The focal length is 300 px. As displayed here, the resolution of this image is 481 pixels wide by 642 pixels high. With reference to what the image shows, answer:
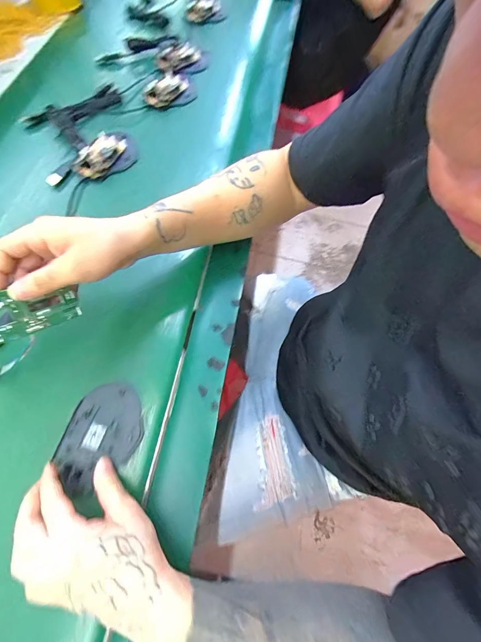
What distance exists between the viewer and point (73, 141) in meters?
0.45

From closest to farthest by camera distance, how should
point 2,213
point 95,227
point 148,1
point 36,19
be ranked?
1. point 95,227
2. point 2,213
3. point 36,19
4. point 148,1

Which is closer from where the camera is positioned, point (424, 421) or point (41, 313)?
point (424, 421)

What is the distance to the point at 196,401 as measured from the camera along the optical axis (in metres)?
0.32

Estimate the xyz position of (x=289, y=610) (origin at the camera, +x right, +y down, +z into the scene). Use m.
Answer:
(0.037, 0.229, 0.228)

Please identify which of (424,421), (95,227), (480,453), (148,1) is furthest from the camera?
(148,1)

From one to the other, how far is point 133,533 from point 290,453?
0.28 meters

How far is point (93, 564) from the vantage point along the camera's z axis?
0.20m

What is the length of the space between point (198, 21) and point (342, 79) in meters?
0.72

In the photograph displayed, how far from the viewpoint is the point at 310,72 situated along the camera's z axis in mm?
1063

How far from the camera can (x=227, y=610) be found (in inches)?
8.26

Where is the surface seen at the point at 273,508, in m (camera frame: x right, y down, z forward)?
(0.047, 0.286, 0.441)

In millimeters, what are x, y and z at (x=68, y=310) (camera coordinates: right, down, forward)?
(-173, -9, 286)

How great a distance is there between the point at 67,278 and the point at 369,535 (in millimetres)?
1242

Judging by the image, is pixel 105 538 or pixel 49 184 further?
pixel 49 184

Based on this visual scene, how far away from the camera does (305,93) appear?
3.603 feet

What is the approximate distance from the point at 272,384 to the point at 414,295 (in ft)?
1.00

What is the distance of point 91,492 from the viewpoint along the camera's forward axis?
10.56 inches

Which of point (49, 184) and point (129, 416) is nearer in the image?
point (129, 416)

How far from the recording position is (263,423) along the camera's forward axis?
48.0 cm

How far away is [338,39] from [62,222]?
125.2cm

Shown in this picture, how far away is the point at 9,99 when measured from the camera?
1.570 feet

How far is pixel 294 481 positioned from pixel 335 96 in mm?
1338
